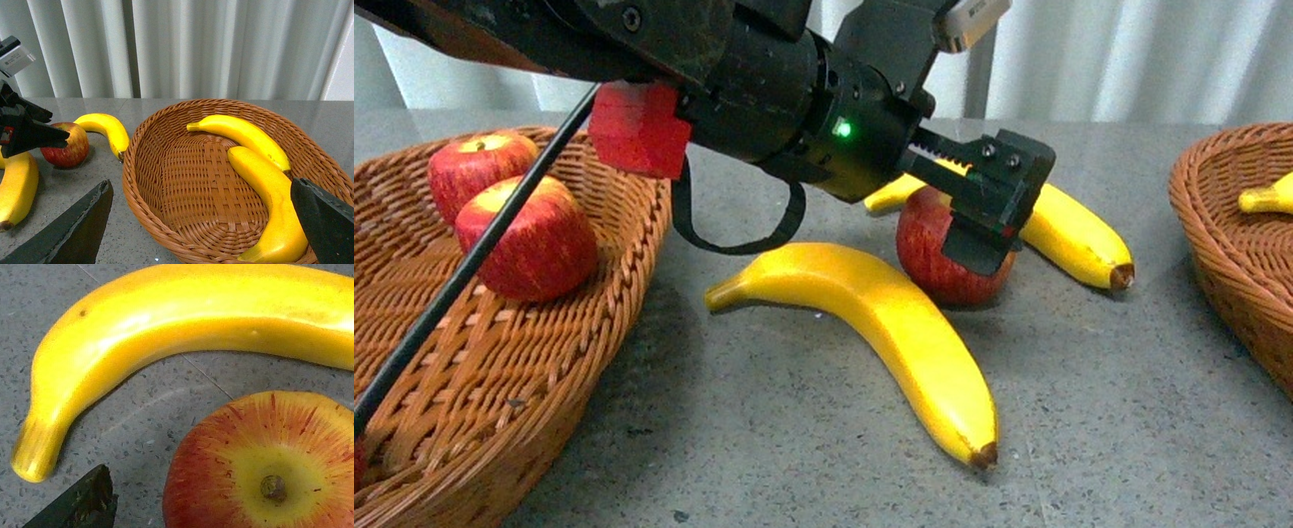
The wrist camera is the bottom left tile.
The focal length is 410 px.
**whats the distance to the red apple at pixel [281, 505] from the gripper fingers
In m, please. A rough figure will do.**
0.01 m

